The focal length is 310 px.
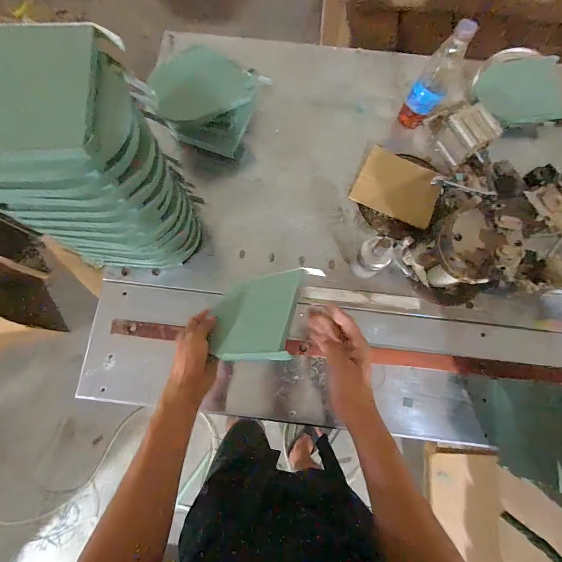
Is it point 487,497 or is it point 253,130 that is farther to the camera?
point 487,497

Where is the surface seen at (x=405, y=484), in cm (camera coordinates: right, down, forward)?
(14.4, 23.5, 35.8)

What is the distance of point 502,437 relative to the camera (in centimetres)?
52.8

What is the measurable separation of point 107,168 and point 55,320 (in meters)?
1.470

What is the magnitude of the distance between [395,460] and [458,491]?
1.072m

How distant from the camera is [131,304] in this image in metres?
0.586

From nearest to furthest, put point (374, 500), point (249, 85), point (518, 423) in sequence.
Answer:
point (374, 500) < point (518, 423) < point (249, 85)

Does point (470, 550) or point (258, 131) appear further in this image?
point (470, 550)

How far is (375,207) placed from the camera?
63.9cm

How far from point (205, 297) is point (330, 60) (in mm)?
613

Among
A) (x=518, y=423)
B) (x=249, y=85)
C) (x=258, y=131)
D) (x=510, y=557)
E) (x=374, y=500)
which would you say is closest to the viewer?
(x=374, y=500)

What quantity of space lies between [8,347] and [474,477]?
2.043m

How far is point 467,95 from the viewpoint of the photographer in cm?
69.7

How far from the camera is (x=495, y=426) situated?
0.542 metres

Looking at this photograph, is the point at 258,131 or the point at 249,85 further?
the point at 258,131

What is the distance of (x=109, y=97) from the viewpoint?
0.317m

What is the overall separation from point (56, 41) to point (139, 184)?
19.5 cm

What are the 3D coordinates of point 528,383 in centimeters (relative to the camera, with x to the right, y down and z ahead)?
(39.9, 16.5, 49.6)

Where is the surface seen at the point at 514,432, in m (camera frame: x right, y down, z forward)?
(0.384, 0.249, 0.508)

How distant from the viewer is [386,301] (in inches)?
23.68

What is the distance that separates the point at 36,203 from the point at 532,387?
2.442 ft

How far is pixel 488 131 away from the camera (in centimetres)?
58.9

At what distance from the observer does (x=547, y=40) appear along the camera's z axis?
0.880m
